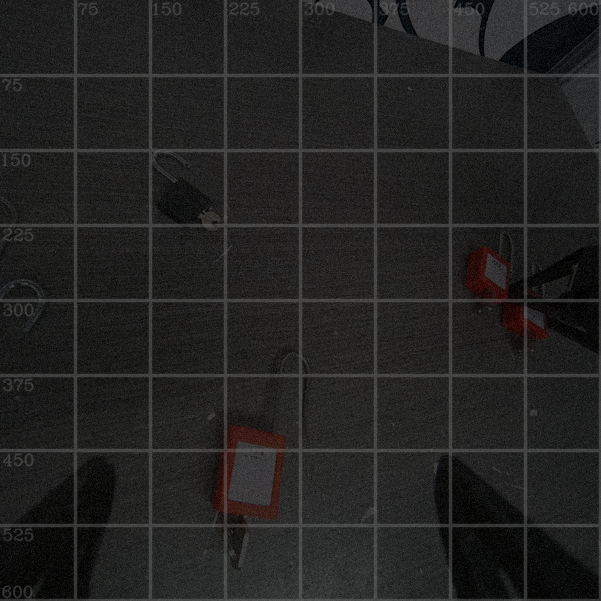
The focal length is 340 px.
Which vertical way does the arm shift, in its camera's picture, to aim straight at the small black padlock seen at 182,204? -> Needs to go up.
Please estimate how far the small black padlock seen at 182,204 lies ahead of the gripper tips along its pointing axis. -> Roughly 20.5 centimetres ahead of the tips.
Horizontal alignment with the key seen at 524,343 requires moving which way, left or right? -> Right, I think.
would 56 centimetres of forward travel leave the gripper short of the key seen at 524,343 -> no
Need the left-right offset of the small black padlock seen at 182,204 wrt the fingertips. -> From here, 6.5 centimetres to the left.
